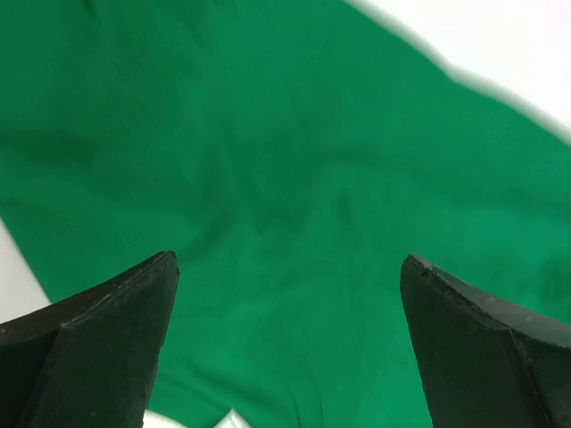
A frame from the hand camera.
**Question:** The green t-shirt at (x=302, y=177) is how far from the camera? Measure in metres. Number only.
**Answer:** 0.264

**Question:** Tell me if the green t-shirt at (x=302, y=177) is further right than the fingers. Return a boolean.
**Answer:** true

